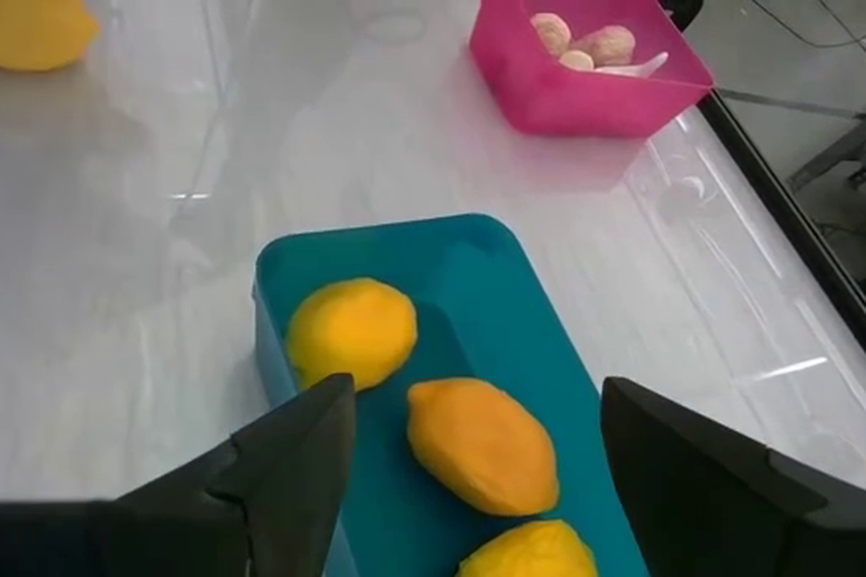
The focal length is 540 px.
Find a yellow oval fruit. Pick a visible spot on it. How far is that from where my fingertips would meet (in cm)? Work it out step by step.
Where the fingertips would meet: at (485, 393), depth ≈ 10.9 cm
Yellow oval fruit: at (535, 562), depth ≈ 20.8 cm
Forward = object depth - fingertip depth = 20.8 - 10.9 = 9.9 cm
Right of the fingertips ≈ 2.9 cm
Down from the fingertips ≈ 8.3 cm
Distance = sqrt(forward^2 + right^2 + down^2) = sqrt(9.9^2 + 2.9^2 + 8.3^2) = 13.2 cm
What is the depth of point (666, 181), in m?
0.477
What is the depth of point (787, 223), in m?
0.509
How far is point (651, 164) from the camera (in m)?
0.479
